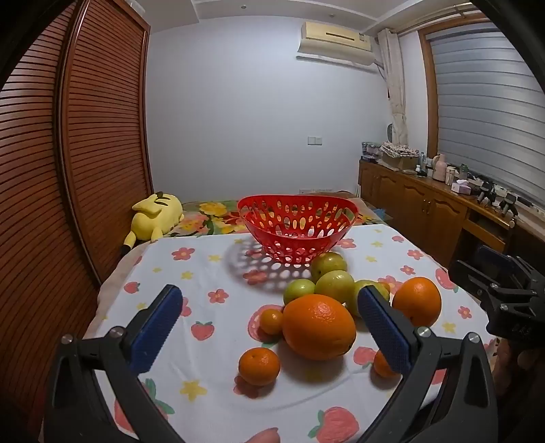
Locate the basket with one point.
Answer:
(296, 232)

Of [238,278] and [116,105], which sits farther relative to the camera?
[116,105]

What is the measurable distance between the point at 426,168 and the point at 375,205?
2.358 ft

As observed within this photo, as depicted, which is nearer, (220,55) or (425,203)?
(425,203)

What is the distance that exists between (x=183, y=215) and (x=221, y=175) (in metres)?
1.047

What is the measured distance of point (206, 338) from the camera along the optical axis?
24.6 centimetres

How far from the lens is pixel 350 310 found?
26.9 centimetres

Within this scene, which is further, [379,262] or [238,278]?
[379,262]

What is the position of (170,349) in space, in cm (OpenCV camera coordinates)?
(-13.4, 16.5, 22.1)

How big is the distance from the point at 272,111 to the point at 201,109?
74.1 centimetres

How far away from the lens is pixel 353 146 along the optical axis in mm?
2215

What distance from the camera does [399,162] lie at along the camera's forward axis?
159.9 centimetres

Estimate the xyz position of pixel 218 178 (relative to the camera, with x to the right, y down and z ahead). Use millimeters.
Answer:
(-565, -527, 2188)

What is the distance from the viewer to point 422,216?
136.4cm

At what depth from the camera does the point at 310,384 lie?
0.187 metres

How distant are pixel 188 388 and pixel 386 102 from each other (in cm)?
295.4

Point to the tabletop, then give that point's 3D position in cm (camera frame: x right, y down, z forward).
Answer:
(211, 272), at (-11.3, 8.8, 38.2)

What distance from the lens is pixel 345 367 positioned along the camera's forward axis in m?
0.203

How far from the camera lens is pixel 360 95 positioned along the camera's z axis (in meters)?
1.948
